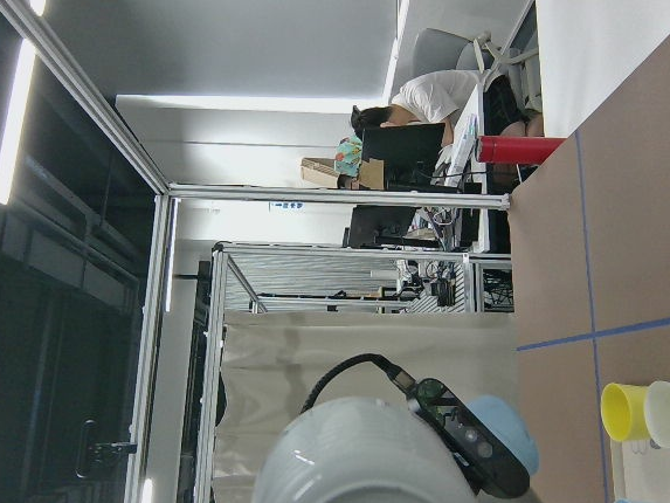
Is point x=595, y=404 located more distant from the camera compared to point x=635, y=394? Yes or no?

yes

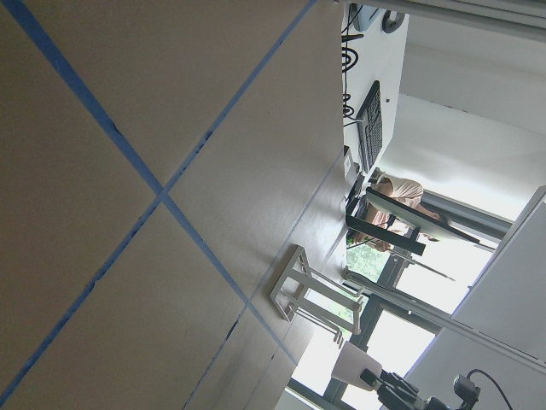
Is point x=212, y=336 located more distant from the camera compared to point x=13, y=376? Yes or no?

yes

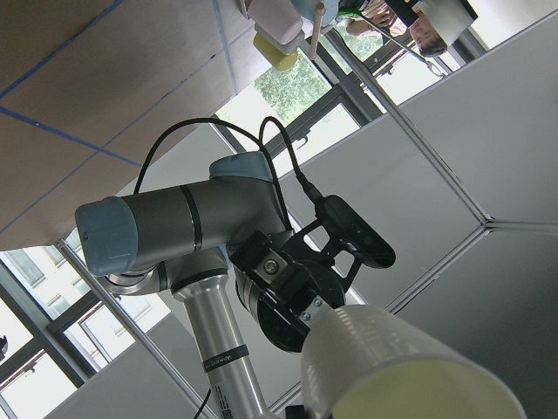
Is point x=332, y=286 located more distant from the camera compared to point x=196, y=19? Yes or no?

no

